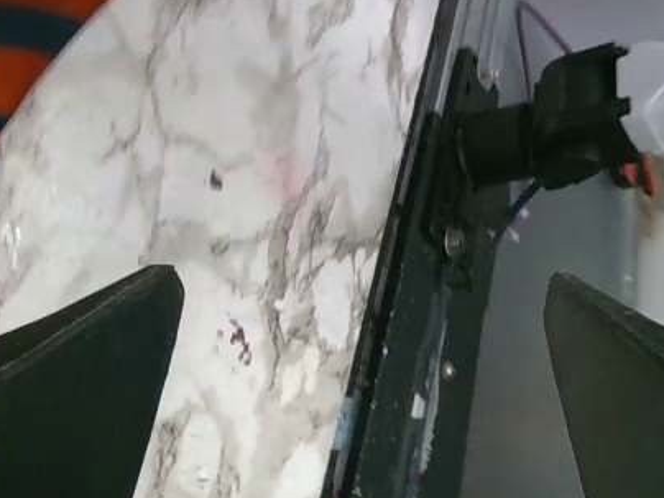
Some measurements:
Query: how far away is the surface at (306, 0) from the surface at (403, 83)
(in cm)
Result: 11.3 cm
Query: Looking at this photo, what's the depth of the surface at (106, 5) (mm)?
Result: 290 mm
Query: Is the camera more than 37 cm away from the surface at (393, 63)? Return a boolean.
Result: True
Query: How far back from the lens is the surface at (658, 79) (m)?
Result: 0.405 m
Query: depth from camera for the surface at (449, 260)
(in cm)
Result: 49.7 cm
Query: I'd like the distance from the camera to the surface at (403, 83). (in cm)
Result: 48.4 cm
